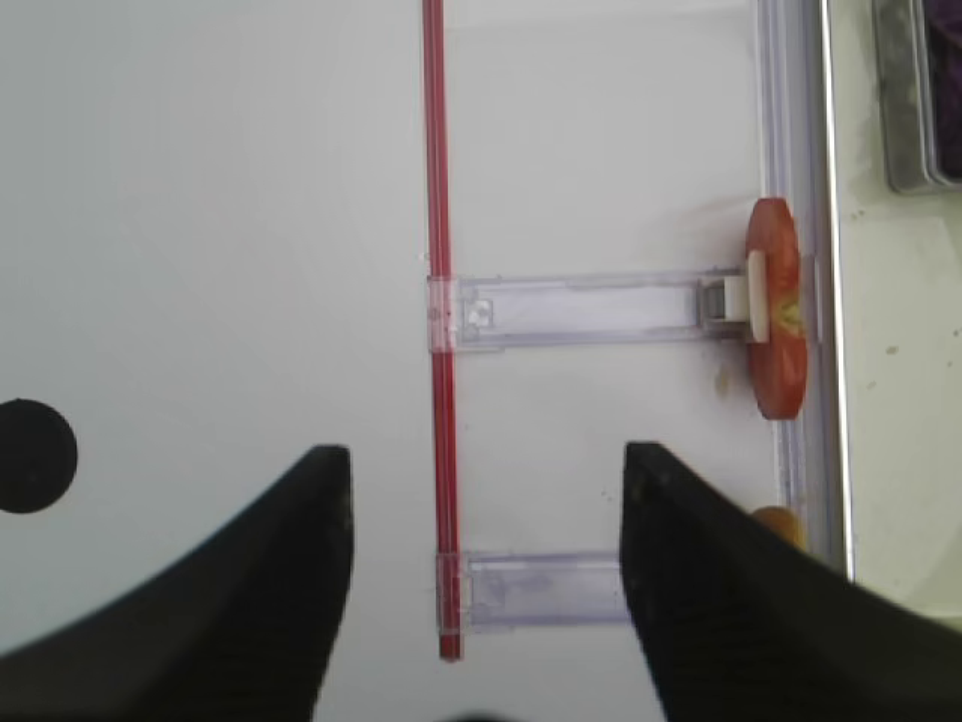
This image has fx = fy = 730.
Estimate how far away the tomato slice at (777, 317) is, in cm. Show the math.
Actual size ≈ 9.1 cm
Edges: (774, 198), (780, 418)
Size in the image = √((780 − 774)² + (418 − 198)²) = 220 px
Depth = focal length × actual size / size in the image = 730 × 9.1 / 220 = 30.2 cm
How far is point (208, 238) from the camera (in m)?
0.38
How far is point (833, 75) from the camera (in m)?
0.35
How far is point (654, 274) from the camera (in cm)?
36.4
